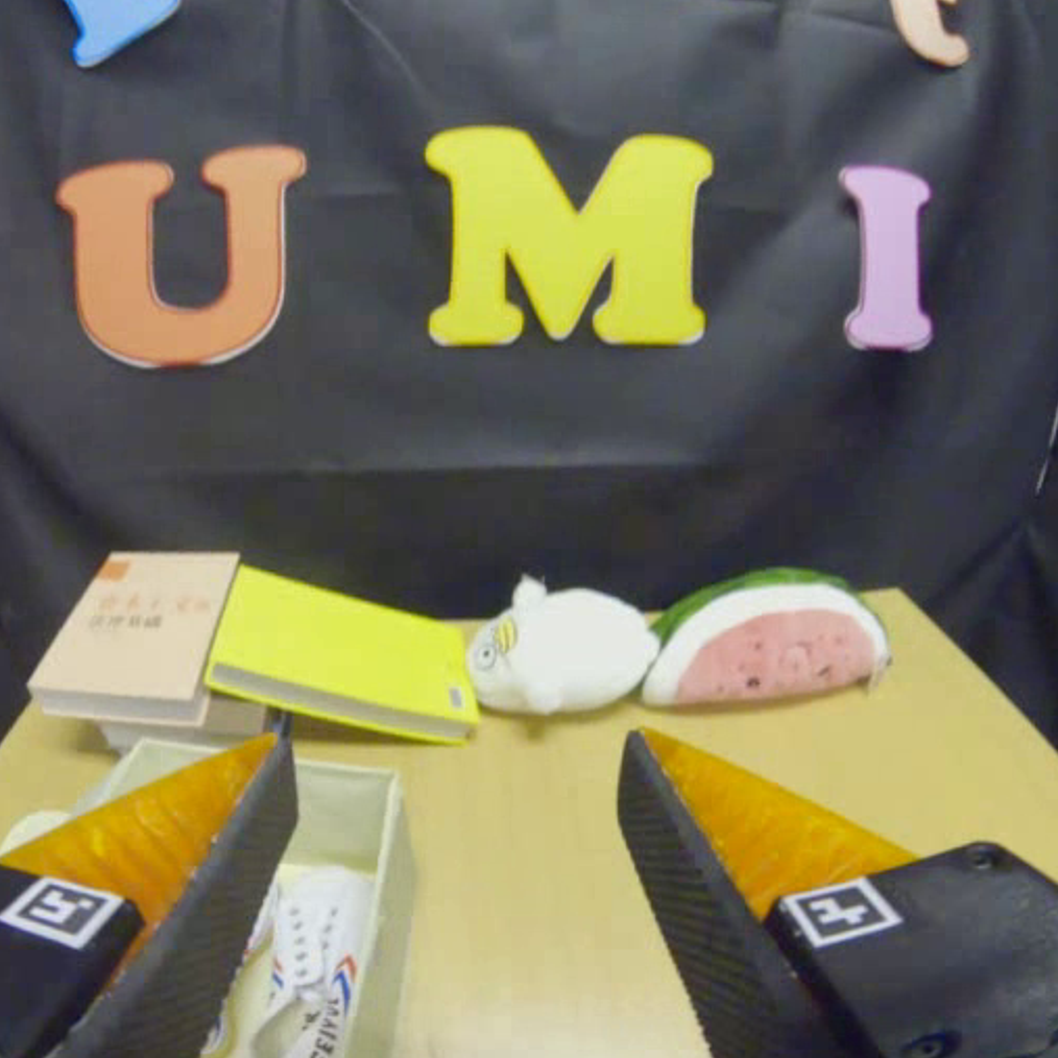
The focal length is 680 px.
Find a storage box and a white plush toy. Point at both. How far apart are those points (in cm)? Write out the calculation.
Storage box: at (382, 904), depth ≈ 28.8 cm
White plush toy: at (564, 647), depth ≈ 61.2 cm
Difference across the image ≈ 15.9 cm
Depth difference = 61.2 - 28.8 = 32.4 cm
Distance = sqrt(difference across the image^2 + depth difference^2) = sqrt(15.9^2 + 32.4^2) = 36.1 cm
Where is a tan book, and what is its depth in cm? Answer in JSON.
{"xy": [136, 633], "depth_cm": 54.9}
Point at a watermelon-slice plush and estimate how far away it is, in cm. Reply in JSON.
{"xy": [768, 637], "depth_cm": 60.6}
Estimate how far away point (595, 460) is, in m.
0.82
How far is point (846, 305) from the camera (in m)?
0.78
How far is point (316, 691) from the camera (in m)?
0.55
